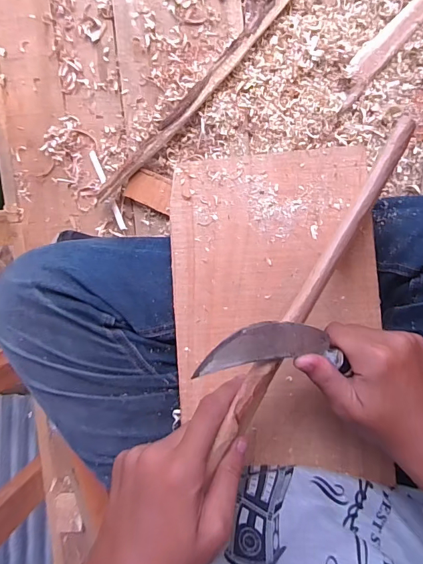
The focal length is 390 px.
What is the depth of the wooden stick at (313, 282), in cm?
26.1
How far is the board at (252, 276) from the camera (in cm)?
37.9
